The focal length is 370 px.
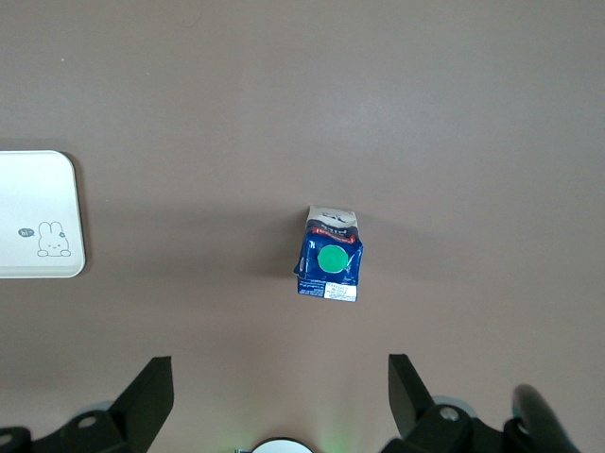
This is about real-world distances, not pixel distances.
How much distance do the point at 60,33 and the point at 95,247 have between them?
35.2 centimetres

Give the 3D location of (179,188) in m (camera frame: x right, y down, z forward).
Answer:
(-0.213, -0.067, 0.618)

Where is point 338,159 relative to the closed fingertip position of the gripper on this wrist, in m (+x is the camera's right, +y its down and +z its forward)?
(0.067, -0.173, 0.438)

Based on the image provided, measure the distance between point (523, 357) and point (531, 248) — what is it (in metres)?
0.204

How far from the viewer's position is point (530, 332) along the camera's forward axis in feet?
2.132

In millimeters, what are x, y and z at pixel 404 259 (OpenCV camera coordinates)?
(171, 54, 631)

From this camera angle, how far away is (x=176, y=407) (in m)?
0.697

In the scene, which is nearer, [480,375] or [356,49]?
[356,49]

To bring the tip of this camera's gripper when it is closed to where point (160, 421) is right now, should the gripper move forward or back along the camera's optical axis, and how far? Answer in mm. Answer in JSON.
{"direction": "back", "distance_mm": 28}

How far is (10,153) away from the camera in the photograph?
609 millimetres

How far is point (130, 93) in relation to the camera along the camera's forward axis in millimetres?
591

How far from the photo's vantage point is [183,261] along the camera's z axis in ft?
2.106

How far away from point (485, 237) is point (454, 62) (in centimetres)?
29.0

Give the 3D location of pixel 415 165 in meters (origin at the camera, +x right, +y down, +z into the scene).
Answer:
(0.182, -0.103, 0.601)

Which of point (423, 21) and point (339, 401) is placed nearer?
point (423, 21)

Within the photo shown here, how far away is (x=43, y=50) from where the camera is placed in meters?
0.582

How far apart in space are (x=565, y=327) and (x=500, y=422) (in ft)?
0.714

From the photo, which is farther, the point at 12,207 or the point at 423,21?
the point at 12,207

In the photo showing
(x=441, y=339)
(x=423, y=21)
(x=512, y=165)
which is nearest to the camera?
(x=423, y=21)

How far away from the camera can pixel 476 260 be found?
2.060 ft

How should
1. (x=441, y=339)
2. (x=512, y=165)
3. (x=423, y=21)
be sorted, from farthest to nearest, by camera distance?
(x=441, y=339)
(x=512, y=165)
(x=423, y=21)

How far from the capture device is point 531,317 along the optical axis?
64.4 centimetres

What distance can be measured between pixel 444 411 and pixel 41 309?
0.775 metres

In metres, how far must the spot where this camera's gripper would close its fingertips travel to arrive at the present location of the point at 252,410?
0.611

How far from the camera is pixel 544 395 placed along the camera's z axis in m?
0.673

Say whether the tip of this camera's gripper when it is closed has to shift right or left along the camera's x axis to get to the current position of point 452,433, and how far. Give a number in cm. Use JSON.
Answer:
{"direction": "right", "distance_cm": 5.0}

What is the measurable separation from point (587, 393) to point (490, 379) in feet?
0.594
